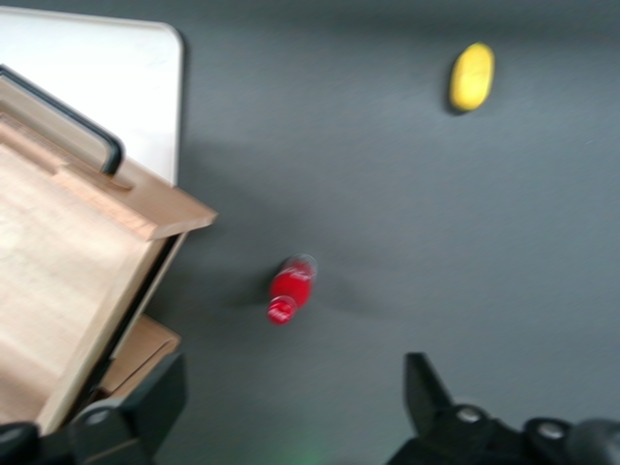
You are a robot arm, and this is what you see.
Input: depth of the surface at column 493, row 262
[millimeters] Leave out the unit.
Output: 598
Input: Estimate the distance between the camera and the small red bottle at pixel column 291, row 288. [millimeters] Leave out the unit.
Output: 477
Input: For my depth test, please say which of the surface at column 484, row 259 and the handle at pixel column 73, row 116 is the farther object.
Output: surface at column 484, row 259
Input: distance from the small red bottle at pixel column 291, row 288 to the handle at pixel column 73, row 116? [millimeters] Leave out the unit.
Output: 293
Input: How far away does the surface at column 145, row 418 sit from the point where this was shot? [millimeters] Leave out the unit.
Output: 109
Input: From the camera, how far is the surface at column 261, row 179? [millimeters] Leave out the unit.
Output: 594
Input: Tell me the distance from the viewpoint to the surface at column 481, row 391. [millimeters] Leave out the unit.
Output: 639
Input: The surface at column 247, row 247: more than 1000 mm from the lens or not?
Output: No.
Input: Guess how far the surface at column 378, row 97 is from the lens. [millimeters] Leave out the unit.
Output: 563
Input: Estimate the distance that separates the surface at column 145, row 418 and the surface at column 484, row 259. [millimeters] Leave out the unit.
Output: 586
